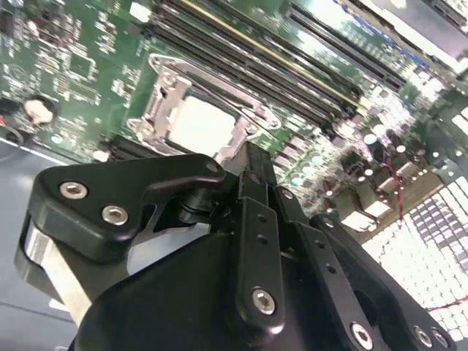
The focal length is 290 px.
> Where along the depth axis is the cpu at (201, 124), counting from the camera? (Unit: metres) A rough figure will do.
About 0.21 m.
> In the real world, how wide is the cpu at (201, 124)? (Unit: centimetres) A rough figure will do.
About 4 cm.
